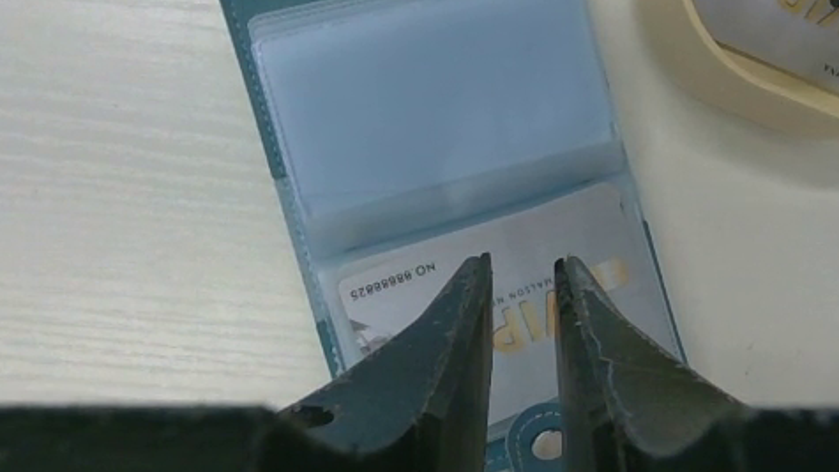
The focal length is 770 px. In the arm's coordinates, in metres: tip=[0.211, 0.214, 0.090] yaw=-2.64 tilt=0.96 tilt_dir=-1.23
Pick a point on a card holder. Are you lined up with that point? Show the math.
Card holder: pixel (415, 41)
Spot straight below the gripper: (463, 256)
Offset right in the picture ≈ -0.016 m
Offset up in the picture ≈ 0.061 m
Picture right, in the arm's axes = (cos(yaw), sin(yaw)) = (cos(-2.64), sin(-2.64)) = (-0.877, -0.481)
Picture up, in the arm's axes = (-sin(yaw), cos(yaw)) = (0.481, -0.877)
Move = offset right × picture right + offset up × picture up = -0.016 × (-0.877, -0.481) + 0.061 × (0.481, -0.877) = (0.043, -0.046) m
New position = tip + move = (0.211, 0.214) + (0.043, -0.046) = (0.254, 0.168) m
Distance to move = √(0.043² + (-0.046)²) = 0.063 m
Lined up (within 0.02 m)? 0.063 ≥ 0.02, so no
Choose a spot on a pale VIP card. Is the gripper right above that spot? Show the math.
Pale VIP card: pixel (582, 225)
Spot straight below the gripper: (463, 256)
Offset right in the picture ≈ 0.033 m
Offset up in the picture ≈ 0.009 m
Picture right, in the arm's axes = (cos(yaw), sin(yaw)) = (cos(-2.64), sin(-2.64)) = (-0.877, -0.481)
Picture up, in the arm's axes = (-sin(yaw), cos(yaw)) = (0.481, -0.877)
Move = offset right × picture right + offset up × picture up = 0.033 × (-0.877, -0.481) + 0.009 × (0.481, -0.877) = (-0.025, -0.024) m
New position = tip + move = (0.211, 0.214) + (-0.025, -0.024) = (0.186, 0.190) m
Distance to move = √((-0.025)² + (-0.024)²) = 0.035 m
Lined up (within 0.02 m)? 0.035 ≥ 0.02, so no
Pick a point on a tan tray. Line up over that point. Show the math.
Tan tray: pixel (744, 85)
Spot straight below the gripper: (463, 256)
Offset right in the picture ≈ 0.072 m
Offset up in the picture ≈ 0.047 m
Picture right, in the arm's axes = (cos(yaw), sin(yaw)) = (cos(-2.64), sin(-2.64)) = (-0.877, -0.481)
Picture up, in the arm's axes = (-sin(yaw), cos(yaw)) = (0.481, -0.877)
Move = offset right × picture right + offset up × picture up = 0.072 × (-0.877, -0.481) + 0.047 × (0.481, -0.877) = (-0.041, -0.076) m
New position = tip + move = (0.211, 0.214) + (-0.041, -0.076) = (0.170, 0.138) m
Distance to move = √((-0.041)² + (-0.076)²) = 0.086 m
Lined up already (within 0.02 m)? 0.086 ≥ 0.02, so no
